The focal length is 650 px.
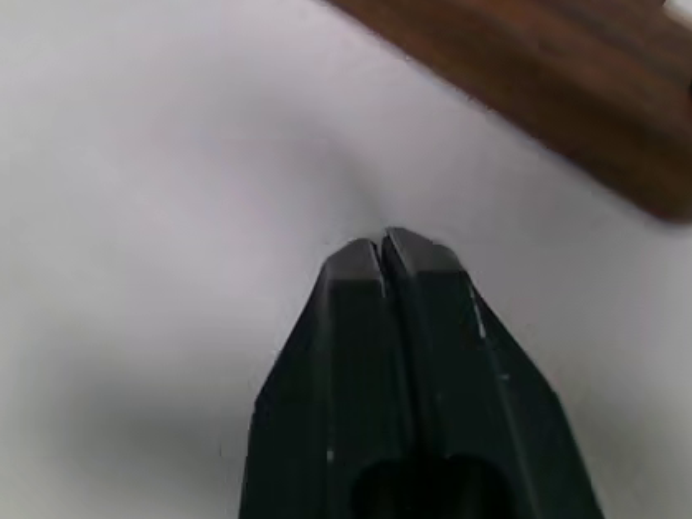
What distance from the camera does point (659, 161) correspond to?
105 millimetres

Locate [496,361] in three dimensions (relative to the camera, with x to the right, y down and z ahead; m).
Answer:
(0.015, 0.010, 0.067)

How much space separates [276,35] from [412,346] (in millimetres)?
76

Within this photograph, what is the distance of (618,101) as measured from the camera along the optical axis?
0.105 m

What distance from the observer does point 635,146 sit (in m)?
0.106

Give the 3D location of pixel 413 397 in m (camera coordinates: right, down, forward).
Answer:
(0.007, 0.014, 0.066)

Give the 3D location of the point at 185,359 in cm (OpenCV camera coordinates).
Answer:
(-2.4, 1.5, 9.9)

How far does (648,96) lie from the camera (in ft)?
0.343

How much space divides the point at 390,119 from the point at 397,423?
2.67 inches

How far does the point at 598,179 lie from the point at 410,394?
0.222 ft

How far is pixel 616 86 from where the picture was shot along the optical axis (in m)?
0.106

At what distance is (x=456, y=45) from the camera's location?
11.6 cm

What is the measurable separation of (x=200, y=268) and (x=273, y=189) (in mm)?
18

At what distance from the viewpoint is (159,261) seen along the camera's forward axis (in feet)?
0.347

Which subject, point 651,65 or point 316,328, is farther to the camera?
point 651,65

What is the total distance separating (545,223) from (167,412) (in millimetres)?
67

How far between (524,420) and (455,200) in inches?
2.15

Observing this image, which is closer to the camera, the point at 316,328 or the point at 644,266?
the point at 316,328

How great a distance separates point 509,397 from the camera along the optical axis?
0.064m

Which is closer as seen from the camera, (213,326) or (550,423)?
(550,423)

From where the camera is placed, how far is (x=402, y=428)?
0.062 metres
